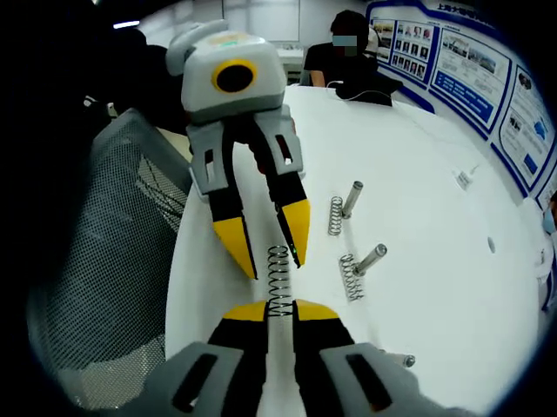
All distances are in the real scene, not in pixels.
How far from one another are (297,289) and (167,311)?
5.89 inches

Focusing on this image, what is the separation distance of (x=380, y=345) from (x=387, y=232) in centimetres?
14.5

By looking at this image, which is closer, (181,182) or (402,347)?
(402,347)

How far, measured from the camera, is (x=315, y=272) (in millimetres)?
190

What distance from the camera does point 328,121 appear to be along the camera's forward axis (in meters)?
0.39

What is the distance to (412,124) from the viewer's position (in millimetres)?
437

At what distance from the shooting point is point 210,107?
0.11m

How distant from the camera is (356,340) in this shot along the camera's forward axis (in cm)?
14.4

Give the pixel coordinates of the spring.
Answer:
[278, 280]

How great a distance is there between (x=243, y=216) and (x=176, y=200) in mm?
196

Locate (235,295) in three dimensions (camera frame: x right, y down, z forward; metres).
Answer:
(-0.048, 0.084, 0.174)

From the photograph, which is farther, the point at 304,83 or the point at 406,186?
the point at 304,83

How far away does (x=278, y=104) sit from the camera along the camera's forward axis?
12.8 centimetres

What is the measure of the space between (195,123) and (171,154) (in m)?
0.16

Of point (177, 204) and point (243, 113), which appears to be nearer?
point (243, 113)

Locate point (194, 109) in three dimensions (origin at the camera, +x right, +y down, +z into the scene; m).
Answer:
(-0.061, -0.074, 0.103)

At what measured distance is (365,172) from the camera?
281 millimetres

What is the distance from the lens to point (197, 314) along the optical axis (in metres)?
0.16
